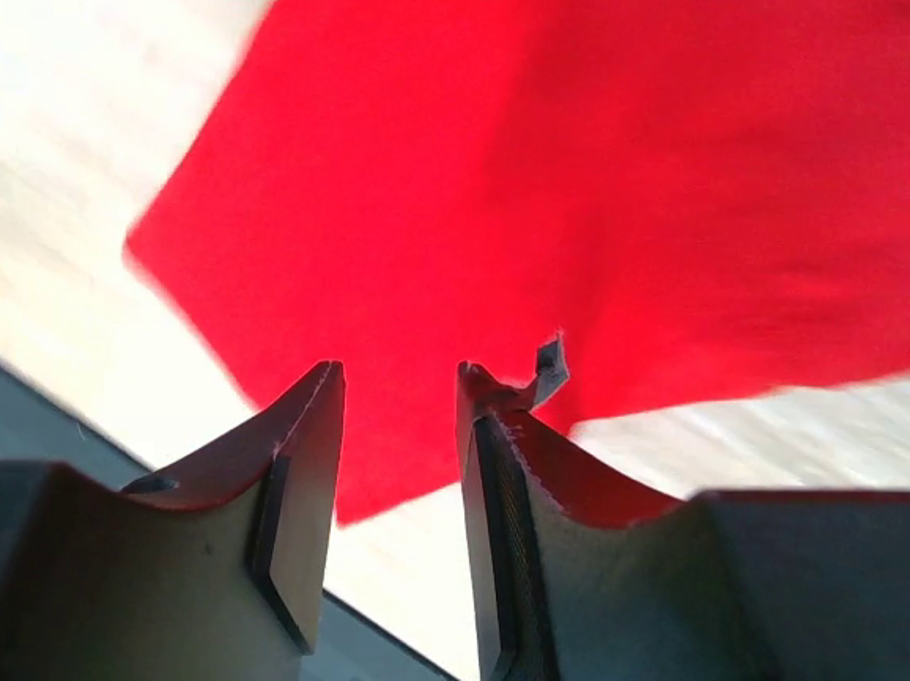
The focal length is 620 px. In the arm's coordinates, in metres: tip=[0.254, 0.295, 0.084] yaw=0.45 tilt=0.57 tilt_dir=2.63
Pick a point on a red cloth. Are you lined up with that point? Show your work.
Red cloth: pixel (485, 139)
Going straight down, the gripper lands at: (471, 276)
Error right in the image: about 0.002 m
Error up in the image: about 0.047 m
Image right, in the arm's axes = (cos(yaw), sin(yaw)) = (cos(0.45), sin(0.45)) = (0.900, 0.435)
Image up, in the arm's axes = (-sin(yaw), cos(yaw)) = (-0.435, 0.900)
Move = error right * image right + error up * image up = 0.002 * (0.900, 0.435) + 0.047 * (-0.435, 0.900) = (-0.019, 0.043) m
Target = tip + move = (0.254, 0.295) + (-0.019, 0.043) = (0.235, 0.338) m
Distance to move = sqrt((-0.019)^2 + 0.043^2) = 0.047 m
Lined up (within 0.02 m)? 0.047 >= 0.02, so no
